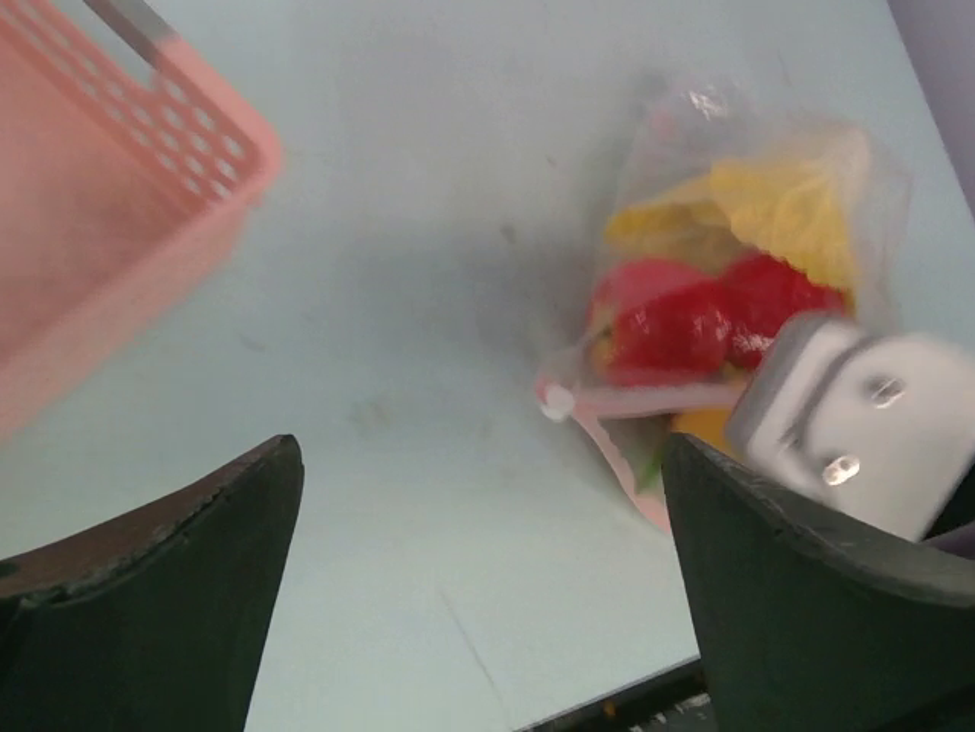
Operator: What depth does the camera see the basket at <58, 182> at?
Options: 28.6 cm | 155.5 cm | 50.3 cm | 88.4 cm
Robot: 28.6 cm
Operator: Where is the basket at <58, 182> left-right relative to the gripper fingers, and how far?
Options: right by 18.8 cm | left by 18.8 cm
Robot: left by 18.8 cm
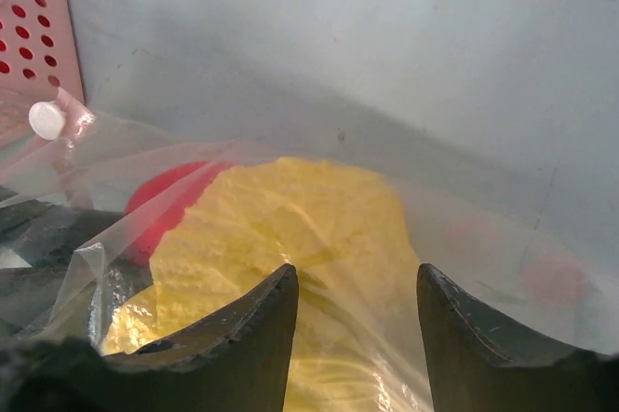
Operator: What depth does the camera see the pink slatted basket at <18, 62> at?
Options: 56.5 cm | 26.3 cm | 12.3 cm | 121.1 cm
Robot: 26.3 cm
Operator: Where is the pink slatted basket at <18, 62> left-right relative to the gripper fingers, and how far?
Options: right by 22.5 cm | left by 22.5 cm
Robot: left by 22.5 cm
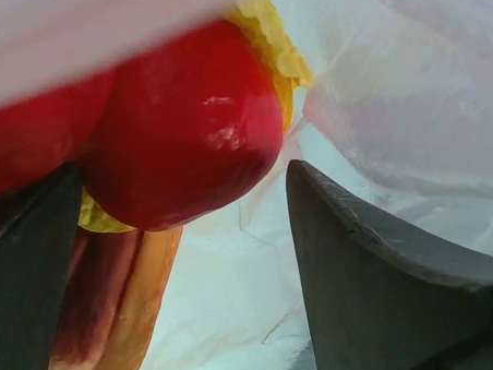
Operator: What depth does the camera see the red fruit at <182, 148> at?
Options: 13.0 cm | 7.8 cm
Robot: 13.0 cm
